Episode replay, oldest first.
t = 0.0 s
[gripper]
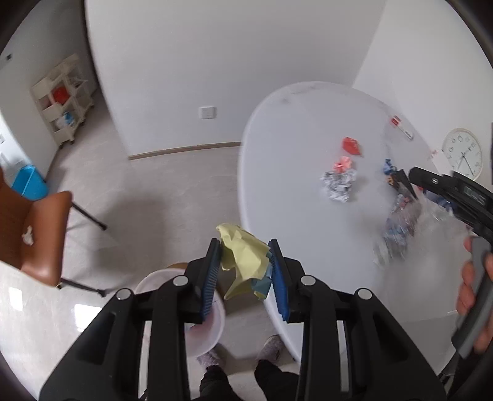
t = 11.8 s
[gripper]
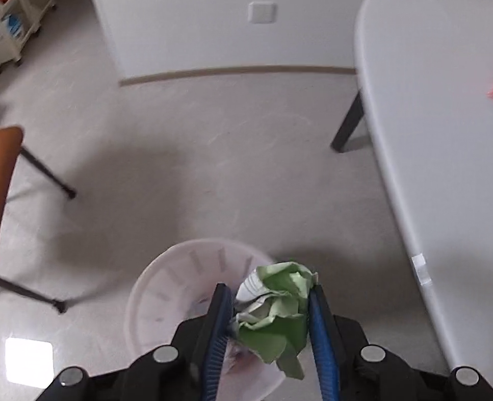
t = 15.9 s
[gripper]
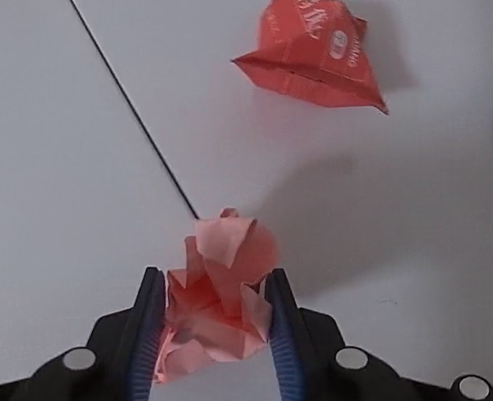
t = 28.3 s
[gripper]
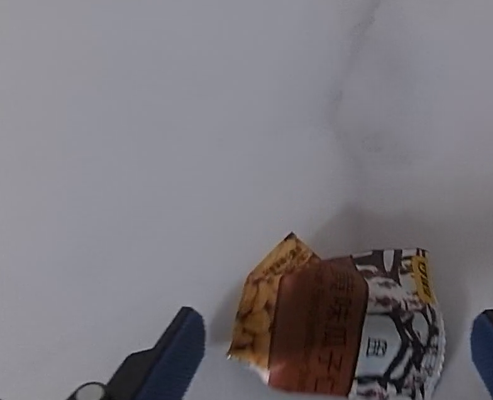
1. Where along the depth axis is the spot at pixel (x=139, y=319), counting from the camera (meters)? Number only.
0.131
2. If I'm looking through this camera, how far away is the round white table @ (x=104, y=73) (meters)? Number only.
0.185
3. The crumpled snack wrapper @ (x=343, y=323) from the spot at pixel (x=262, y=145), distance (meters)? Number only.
0.080
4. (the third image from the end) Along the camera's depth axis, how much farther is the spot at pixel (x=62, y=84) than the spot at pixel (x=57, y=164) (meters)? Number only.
0.209
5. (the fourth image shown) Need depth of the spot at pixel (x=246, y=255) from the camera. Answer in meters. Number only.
0.136
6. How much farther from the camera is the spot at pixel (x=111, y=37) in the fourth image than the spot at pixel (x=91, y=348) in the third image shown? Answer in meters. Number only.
0.116
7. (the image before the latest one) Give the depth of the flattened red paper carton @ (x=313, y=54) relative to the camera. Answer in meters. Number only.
0.140
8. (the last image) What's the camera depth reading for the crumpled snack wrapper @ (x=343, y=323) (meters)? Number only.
0.100
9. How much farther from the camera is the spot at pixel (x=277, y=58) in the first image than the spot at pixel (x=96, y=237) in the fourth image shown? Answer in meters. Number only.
0.705
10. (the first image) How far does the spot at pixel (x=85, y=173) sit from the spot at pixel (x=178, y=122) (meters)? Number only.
0.938
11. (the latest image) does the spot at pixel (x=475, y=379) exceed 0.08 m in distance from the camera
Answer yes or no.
yes
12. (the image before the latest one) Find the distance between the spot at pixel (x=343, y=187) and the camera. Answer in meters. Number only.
0.149
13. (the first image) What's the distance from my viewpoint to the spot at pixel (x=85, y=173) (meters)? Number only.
1.162
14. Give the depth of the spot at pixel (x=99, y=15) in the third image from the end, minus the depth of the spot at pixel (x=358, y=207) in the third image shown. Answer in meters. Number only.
0.820
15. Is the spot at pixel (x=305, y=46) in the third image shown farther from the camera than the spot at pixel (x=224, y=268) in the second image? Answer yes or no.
no
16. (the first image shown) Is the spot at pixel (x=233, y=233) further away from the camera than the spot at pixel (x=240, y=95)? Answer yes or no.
no
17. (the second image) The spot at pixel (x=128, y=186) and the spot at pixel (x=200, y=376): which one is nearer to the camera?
spot at pixel (x=200, y=376)
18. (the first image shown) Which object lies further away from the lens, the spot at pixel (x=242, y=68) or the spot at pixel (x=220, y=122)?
spot at pixel (x=220, y=122)
